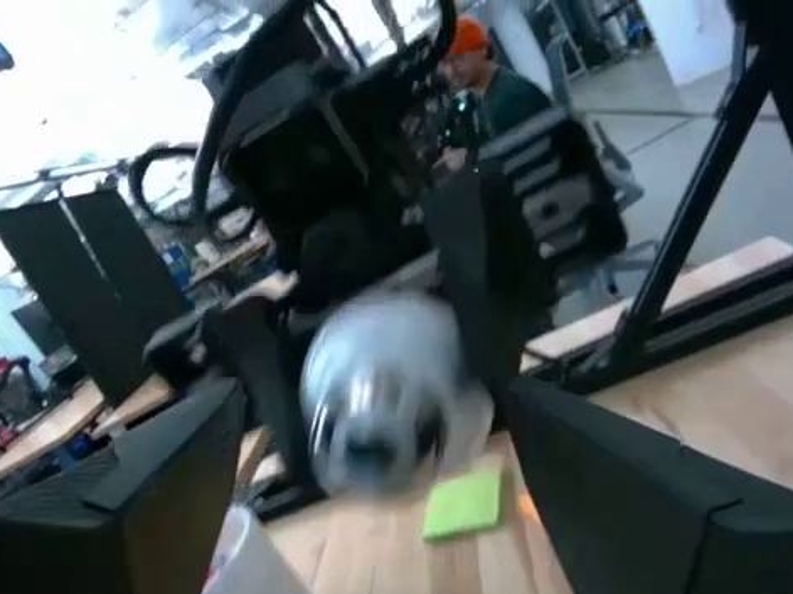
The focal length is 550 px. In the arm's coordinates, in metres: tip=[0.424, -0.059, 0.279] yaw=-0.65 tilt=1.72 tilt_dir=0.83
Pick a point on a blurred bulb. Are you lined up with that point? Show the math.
Blurred bulb: pixel (377, 396)
Going straight down, the gripper lands at: (386, 406)
Error right in the picture ~ -0.001 m
Error up in the picture ~ 0.004 m
Picture right, in the arm's axes = (cos(yaw), sin(yaw)) = (cos(-0.65), sin(-0.65)) = (0.796, -0.605)
Picture up, in the arm's axes = (-sin(yaw), cos(yaw)) = (0.605, 0.796)
Move = error right * picture right + error up * picture up = -0.001 * (0.796, -0.605) + 0.004 * (0.605, 0.796) = (0.002, 0.004) m
New position = tip + move = (0.424, -0.059) + (0.002, 0.004) = (0.426, -0.055) m
Distance to move = sqrt(0.002**2 + 0.004**2) = 0.004 m
Lined up (within 0.02 m)? 0.004 < 0.02, so yes
